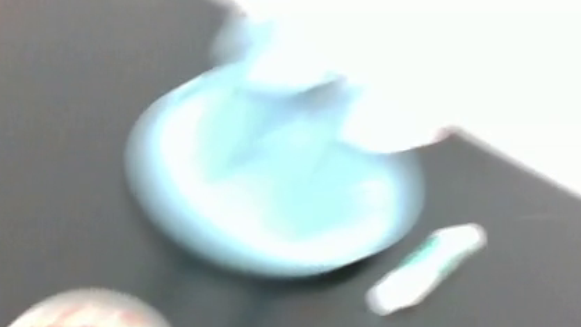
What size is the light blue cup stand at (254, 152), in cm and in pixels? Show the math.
Actual span ≈ 16.9 cm
Edges: (182, 86), (366, 256)
Span in pixels = √((366 - 182)² + (256 - 86)²) = 251 px
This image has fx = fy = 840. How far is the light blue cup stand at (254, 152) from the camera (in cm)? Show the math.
Distance = focal length · actual span / span in pixels = 840 · 16.9 / 251 = 56.6 cm
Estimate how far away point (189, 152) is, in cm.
53.6
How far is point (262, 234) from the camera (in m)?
0.51
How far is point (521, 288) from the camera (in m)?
0.56
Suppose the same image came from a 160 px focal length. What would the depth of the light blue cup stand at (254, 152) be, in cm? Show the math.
Distance = focal length · actual span / span in pixels = 160 · 16.9 / 251 = 10.8 cm
